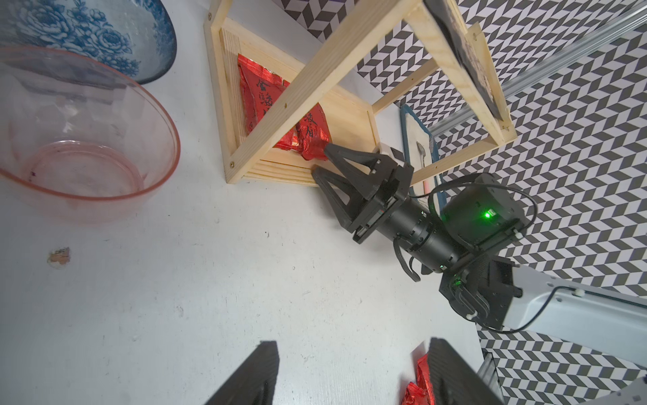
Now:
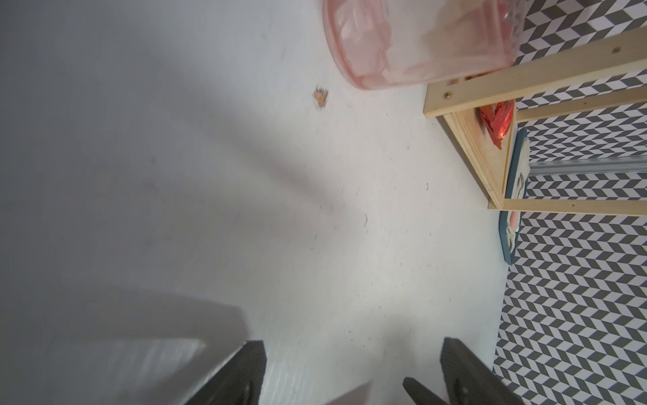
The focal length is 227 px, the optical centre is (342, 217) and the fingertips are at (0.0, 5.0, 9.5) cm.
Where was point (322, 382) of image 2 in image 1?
out of view
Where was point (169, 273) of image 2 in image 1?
out of view
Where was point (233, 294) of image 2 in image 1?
out of view
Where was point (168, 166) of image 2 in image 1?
out of view
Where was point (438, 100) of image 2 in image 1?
[230, 170]
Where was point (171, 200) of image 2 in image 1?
out of view
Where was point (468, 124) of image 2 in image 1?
[280, 161]
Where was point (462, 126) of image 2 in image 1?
[270, 169]
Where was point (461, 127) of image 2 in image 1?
[269, 171]
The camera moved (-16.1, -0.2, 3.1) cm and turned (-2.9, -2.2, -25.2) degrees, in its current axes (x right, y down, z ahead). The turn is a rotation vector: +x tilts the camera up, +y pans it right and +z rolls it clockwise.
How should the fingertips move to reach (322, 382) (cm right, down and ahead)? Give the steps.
Match in image 1: out of view, so can't triangulate
Depth ≈ 14.3 cm
Right of the camera ≈ -1.3 cm
Down from the camera ≈ 9.7 cm
From the fingertips = (right, down, depth) - fingertips = (-1.3, 9.7, 14.3) - (0.0, 5.0, 9.5) = (-1.3, 4.7, 4.8) cm
If I closed now, would that point be between the fingertips? no
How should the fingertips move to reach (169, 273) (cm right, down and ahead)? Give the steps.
Match in image 1: out of view, so can't triangulate
Depth ≈ 8.2 cm
Right of the camera = (x - centre x) · depth / focal length = (169 - 342) · 8.2 / 227 = -6.2 cm
Down from the camera = (y - centre y) · depth / focal length = (273 - 217) · 8.2 / 227 = 2.0 cm
From the fingertips = (right, down, depth) - fingertips = (-6.2, 2.0, 8.2) - (0.0, 5.0, 9.5) = (-6.2, -3.0, -1.3) cm
If I closed now, would that point be between the fingertips? no
